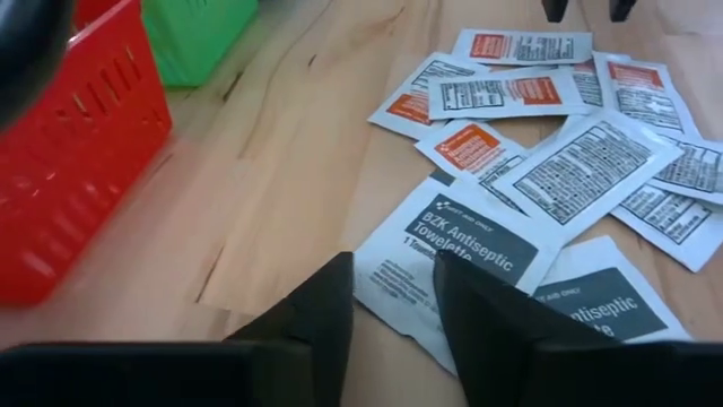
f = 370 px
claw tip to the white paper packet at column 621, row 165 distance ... 8.1 cm
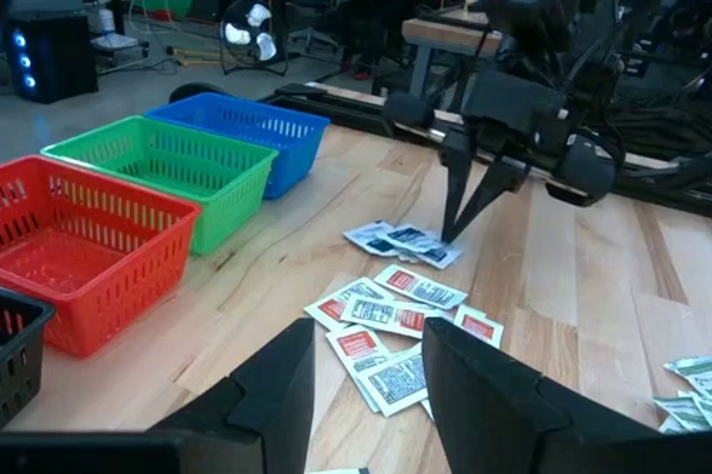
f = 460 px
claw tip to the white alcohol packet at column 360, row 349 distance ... 18.2 cm
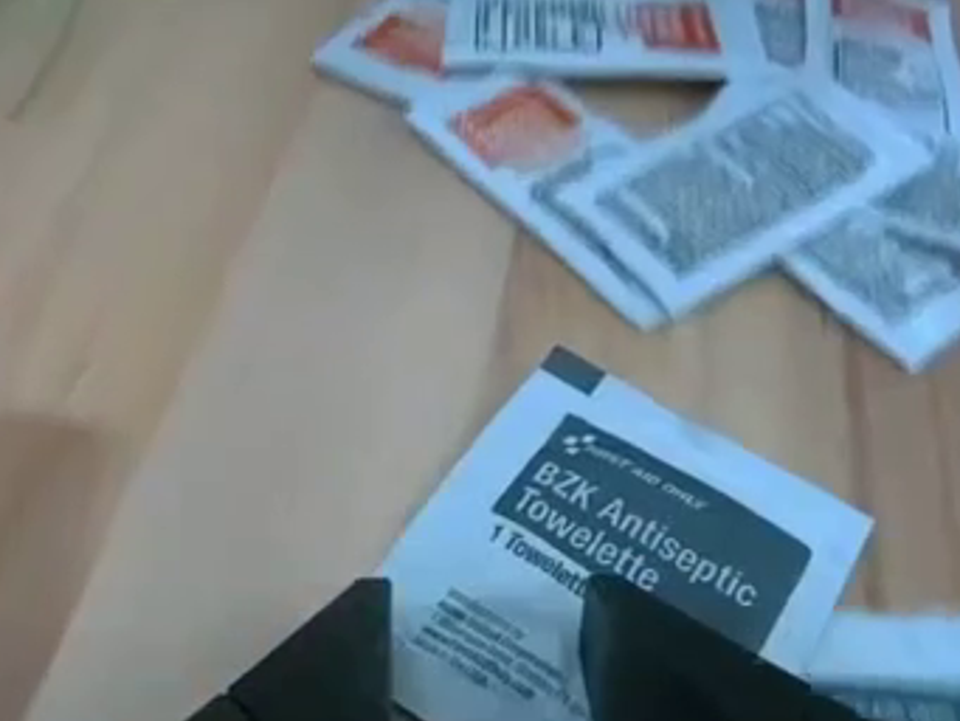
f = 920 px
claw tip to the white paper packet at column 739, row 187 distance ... 7.0 cm
